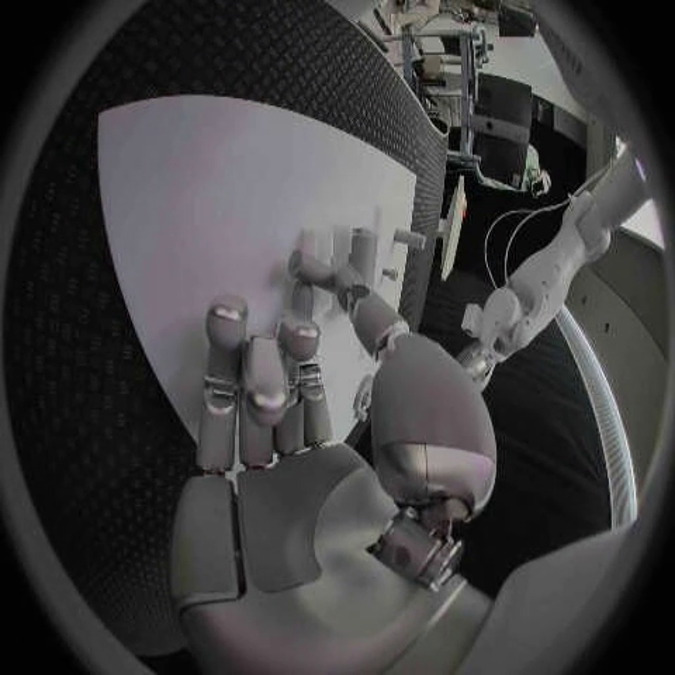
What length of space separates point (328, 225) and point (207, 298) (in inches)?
3.94

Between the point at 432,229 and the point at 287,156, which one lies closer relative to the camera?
the point at 287,156

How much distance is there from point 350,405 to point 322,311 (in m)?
0.187

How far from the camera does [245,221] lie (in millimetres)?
90

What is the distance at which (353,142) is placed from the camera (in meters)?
0.131

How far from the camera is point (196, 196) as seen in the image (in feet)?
0.213

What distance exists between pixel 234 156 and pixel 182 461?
158 mm

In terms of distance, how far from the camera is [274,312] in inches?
5.07

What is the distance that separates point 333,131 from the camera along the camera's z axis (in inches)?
4.39

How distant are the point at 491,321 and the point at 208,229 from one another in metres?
0.445

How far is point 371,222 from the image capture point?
0.187 meters

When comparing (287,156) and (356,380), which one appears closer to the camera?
(287,156)

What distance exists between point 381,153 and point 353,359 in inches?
8.17

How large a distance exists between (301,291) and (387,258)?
157 mm

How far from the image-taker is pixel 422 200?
33.4cm

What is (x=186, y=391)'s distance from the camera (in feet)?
0.290

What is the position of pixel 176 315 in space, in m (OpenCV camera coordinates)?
(-0.078, -0.008, 0.075)

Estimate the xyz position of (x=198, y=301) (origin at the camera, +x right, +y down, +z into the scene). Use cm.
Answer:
(-7.0, -1.5, 8.3)

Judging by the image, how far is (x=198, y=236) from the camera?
7.3cm

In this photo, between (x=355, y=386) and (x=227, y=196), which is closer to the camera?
(x=227, y=196)

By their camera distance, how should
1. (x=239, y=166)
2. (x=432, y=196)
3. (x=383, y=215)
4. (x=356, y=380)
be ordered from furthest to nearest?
1. (x=432, y=196)
2. (x=356, y=380)
3. (x=383, y=215)
4. (x=239, y=166)

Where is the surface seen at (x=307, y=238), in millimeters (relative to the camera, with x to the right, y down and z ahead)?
(-17, -55, 125)

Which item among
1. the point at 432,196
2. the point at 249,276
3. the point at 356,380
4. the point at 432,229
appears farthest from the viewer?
the point at 432,229
